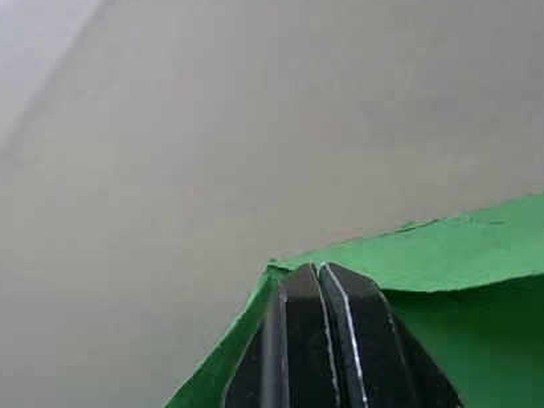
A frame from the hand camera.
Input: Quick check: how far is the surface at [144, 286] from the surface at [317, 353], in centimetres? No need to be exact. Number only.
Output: 6
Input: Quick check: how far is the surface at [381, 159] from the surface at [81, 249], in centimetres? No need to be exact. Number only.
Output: 7
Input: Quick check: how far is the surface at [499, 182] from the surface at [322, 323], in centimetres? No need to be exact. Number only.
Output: 7
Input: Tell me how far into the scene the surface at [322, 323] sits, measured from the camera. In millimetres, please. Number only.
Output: 69
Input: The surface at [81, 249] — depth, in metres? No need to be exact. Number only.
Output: 0.13
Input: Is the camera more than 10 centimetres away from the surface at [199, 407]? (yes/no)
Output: no
